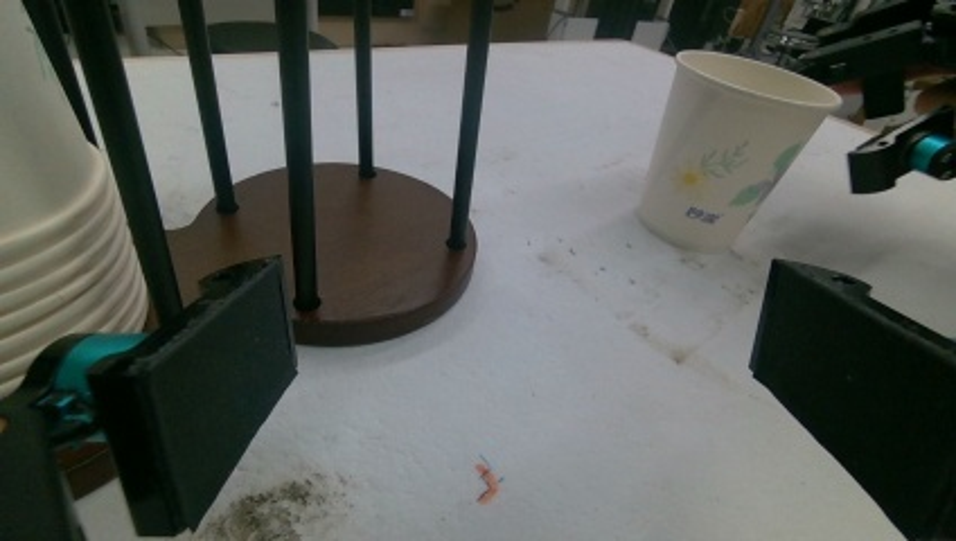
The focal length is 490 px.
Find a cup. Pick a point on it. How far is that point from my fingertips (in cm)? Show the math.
Where the fingertips would meet: at (519, 302), depth ≈ 11.4 cm
Cup: at (747, 109), depth ≈ 19.8 cm
Ahead = object depth − fingertip depth = 19.8 − 11.4 = 8.4 cm
Right of the fingertips ≈ 10.0 cm
Down from the fingertips ≈ -7.3 cm
Total distance = √(ahead² + right² + down²) = √(8.4² + 10.0² + (-7.3)²) = 15.0 cm
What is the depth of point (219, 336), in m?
0.064
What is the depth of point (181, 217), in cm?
19.8
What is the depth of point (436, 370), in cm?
15.8
